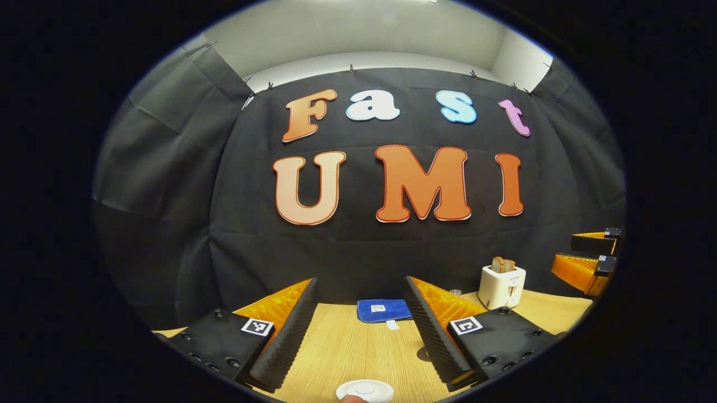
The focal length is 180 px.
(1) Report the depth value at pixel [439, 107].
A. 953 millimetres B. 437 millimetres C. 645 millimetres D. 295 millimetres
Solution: C
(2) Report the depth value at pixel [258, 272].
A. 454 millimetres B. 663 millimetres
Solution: B
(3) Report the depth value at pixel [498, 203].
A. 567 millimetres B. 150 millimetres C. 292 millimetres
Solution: A
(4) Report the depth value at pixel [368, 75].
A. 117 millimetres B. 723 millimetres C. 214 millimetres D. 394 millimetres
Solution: B
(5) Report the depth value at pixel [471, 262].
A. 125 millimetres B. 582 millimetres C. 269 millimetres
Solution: B
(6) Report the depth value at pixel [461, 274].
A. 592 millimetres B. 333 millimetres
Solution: A
